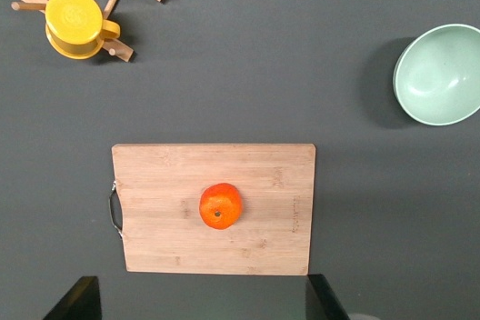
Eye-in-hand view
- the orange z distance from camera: 53.6 centimetres.
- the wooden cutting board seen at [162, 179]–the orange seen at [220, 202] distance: 11.7 centimetres.
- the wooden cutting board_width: 32.3 centimetres.
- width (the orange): 6.7 centimetres.
